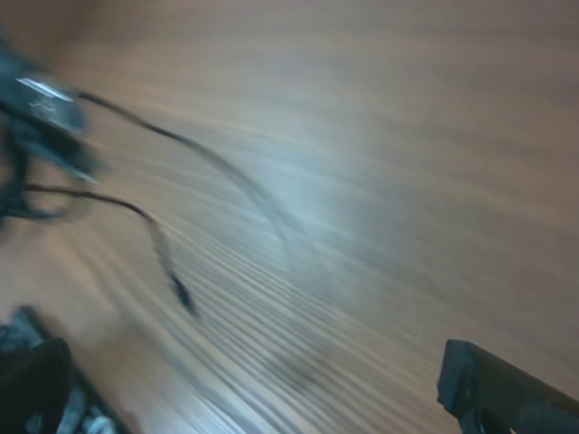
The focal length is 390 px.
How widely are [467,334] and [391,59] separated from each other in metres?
0.271

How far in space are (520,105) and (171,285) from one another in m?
0.386

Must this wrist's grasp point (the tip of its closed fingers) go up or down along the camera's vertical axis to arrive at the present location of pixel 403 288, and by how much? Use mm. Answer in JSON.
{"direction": "down", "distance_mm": 24}

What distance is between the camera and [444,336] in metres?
0.304

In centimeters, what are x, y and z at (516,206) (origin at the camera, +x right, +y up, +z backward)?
(17.3, 0.8, -30.9)

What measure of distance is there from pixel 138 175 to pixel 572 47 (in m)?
0.497

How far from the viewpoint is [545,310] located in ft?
0.920

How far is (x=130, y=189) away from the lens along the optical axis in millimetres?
540

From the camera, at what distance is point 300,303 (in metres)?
0.366

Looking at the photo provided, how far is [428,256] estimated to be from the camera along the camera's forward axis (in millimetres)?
327

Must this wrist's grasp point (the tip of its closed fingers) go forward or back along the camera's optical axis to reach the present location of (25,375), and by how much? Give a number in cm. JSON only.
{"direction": "back", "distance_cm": 2.2}

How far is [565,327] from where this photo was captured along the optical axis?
273 mm

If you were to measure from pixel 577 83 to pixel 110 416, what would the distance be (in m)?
0.545

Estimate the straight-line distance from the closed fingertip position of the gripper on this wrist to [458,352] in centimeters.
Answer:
4.6

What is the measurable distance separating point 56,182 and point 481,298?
0.658 meters

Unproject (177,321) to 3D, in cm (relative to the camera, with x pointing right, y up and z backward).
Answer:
(-12.4, -11.6, -42.7)

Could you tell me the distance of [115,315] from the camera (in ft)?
1.563

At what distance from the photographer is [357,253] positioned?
35.6cm

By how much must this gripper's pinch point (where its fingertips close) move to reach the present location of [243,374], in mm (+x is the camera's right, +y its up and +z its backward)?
(-38, -115, -275)

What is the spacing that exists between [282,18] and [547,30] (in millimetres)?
293

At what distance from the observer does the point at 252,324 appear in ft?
1.253

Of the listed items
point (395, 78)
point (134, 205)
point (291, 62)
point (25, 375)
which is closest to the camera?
point (25, 375)

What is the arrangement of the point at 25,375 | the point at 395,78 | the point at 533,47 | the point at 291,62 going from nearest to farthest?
the point at 25,375 < the point at 533,47 < the point at 395,78 < the point at 291,62

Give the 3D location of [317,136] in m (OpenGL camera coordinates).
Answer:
(0.029, 0.085, -0.417)

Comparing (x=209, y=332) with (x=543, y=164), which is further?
(x=209, y=332)

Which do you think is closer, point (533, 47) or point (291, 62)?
point (533, 47)

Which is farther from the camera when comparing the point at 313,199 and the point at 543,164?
the point at 313,199
